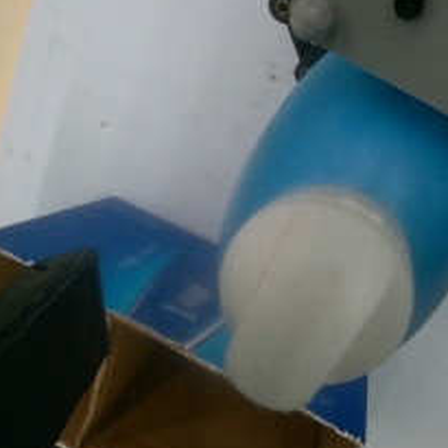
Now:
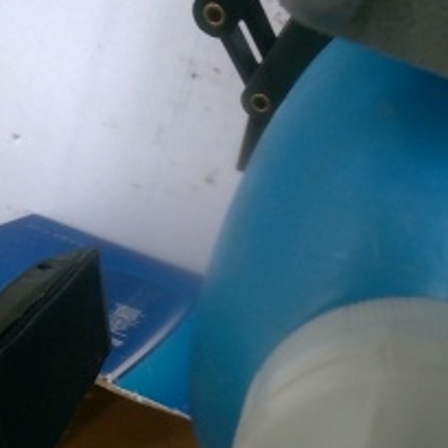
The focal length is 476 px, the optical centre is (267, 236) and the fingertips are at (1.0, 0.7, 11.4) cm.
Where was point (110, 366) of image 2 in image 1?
[184, 337]
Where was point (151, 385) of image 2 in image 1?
[222, 357]
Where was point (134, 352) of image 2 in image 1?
[207, 327]
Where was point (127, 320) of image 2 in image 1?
[199, 298]
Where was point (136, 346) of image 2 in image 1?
[208, 321]
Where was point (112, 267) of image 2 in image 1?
[184, 250]
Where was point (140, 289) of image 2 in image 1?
[207, 272]
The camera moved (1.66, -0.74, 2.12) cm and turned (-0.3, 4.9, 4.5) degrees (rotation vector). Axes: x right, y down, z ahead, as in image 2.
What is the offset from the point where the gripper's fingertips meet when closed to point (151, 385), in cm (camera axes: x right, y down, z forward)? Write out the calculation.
Same point in image 1: (222, 357)
Lens distortion: small
With the camera's turn undone = (222, 357) rotated by (0.3, -4.9, -4.5) degrees = (190, 360)
Disparity in x = 190 − 151 = 39 px
Pixels from centre = 190 − 267 = -77 px
Depth = (focal length × move right − pixels from centre × move ahead) ÷ disparity = (476 × 1.66 − (-77) × 2.12) ÷ 39 = (790.16 − (-163.24)) ÷ 39 = 953.4 ÷ 39 = 24.4 cm
Right of the camera = (x − centre x) × depth ÷ focal length = (151 − 267) × 24.4 ÷ 476 = -5.9 cm
Down from the camera = (y − centre y) × depth ÷ focal length = (385 − 236) × 24.4 ÷ 476 = 7.6 cm
Offset = (right, down, depth) − fingertips = (-5.9, 7.6, 24.4) − (1.0, 0.7, 11.4) = (-6.9, 6.9, 13.0) cm
Between the fingers? no
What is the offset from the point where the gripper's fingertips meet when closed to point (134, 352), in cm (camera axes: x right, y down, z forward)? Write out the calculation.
Same point in image 1: (207, 327)
Lens distortion: small
With the camera's turn undone = (207, 327) rotated by (0.3, -4.9, -4.5) degrees = (173, 332)
Disparity in x = 173 − 134 = 39 px
Pixels from centre = 173 − 267 = -94 px
Depth = (focal length × move right − pixels from centre × move ahead) ÷ disparity = (476 × 1.66 − (-94) × 2.12) ÷ 39 = (790.16 − (-199.28)) ÷ 39 = 989.44 ÷ 39 = 25.4 cm
Right of the camera = (x − centre x) × depth ÷ focal length = (134 − 267) × 25.4 ÷ 476 = -7.1 cm
Down from the camera = (y − centre y) × depth ÷ focal length = (352 − 236) × 25.4 ÷ 476 = 6.2 cm
Offset = (right, down, depth) − fingertips = (-7.1, 6.2, 25.4) − (1.0, 0.7, 11.4) = (-8.1, 5.5, 14.0) cm
Between the fingers? no
